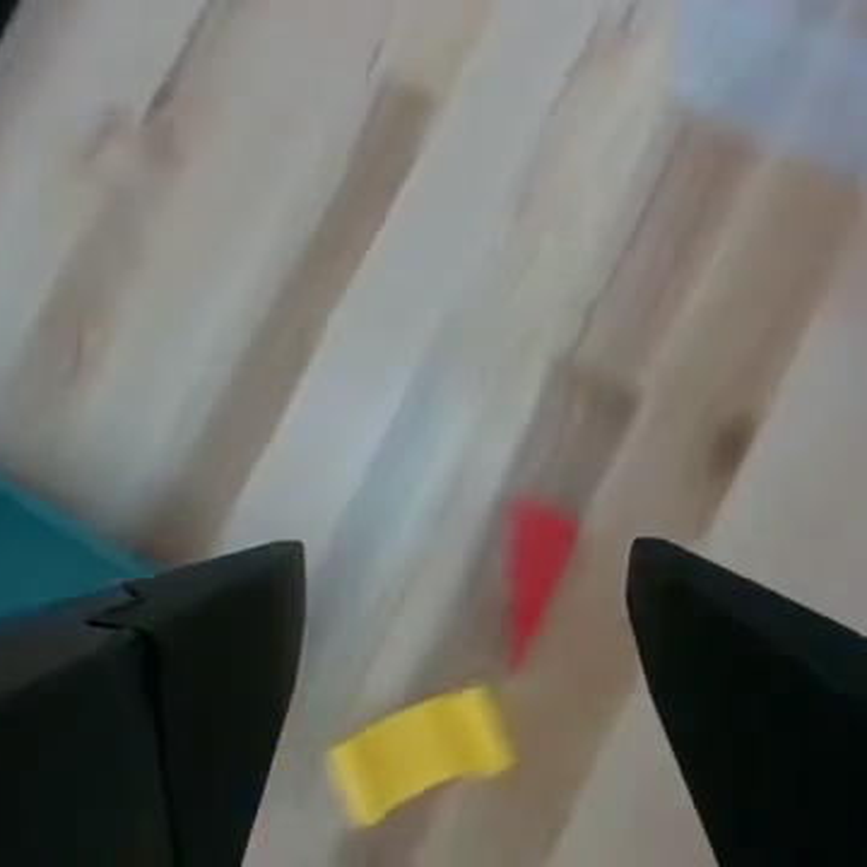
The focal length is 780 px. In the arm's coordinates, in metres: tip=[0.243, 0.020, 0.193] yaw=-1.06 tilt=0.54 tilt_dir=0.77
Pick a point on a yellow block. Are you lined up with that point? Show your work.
Yellow block: at (441, 742)
Going straight down, the gripper lands at: (501, 578)
Error right in the image ≈ -0.022 m
Error up in the image ≈ -0.058 m
Image right, in the arm's axes = (cos(yaw), sin(yaw)) = (cos(-1.06), sin(-1.06)) = (0.489, -0.872)
Image up, in the arm's axes = (-sin(yaw), cos(yaw)) = (0.872, 0.489)
Move = error right × image right + error up × image up = -0.022 × (0.489, -0.872) + (-0.058) × (0.872, 0.489) = (-0.061, -0.009) m
New position = tip + move = (0.243, 0.020) + (-0.061, -0.009) = (0.182, 0.011) m
Length of the move = √((-0.061)² + (-0.009)²) = 0.062 m
Lined up (within 0.02 m)? 0.062 ≥ 0.02, so no
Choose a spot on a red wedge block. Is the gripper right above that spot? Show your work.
Red wedge block: at (543, 531)
Going straight down, the gripper lands at: (501, 578)
Error right in the image ≈ 0.017 m
Error up in the image ≈ 0.018 m
Image right, in the arm's axes = (cos(yaw), sin(yaw)) = (cos(-1.06), sin(-1.06)) = (0.489, -0.872)
Image up, in the arm's axes = (-sin(yaw), cos(yaw)) = (0.872, 0.489)
Move = error right × image right + error up × image up = 0.017 × (0.489, -0.872) + 0.018 × (0.872, 0.489) = (0.024, -0.006) m
New position = tip + move = (0.243, 0.020) + (0.024, -0.006) = (0.267, 0.014) m
Length of the move = √(0.024² + (-0.006)²) = 0.025 m
Lined up (within 0.02 m)? 0.025 ≥ 0.02, so no
